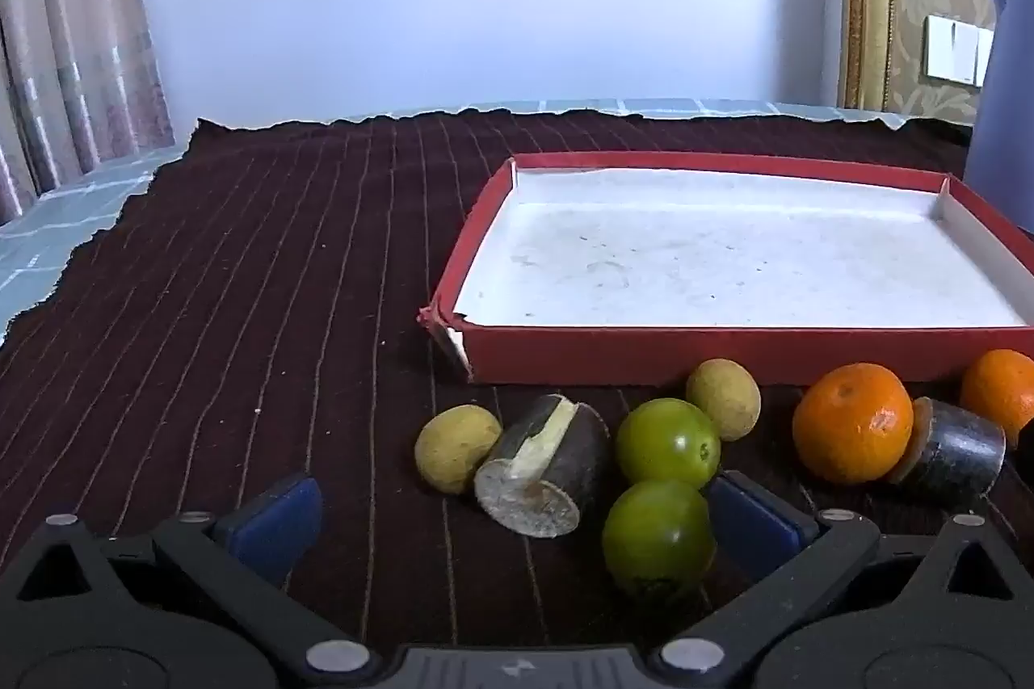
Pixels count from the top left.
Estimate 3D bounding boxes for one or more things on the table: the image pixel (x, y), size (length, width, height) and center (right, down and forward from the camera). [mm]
1. dark cut vegetable piece: [539, 480], [35, 33, 28], [10, 40, 184] mm

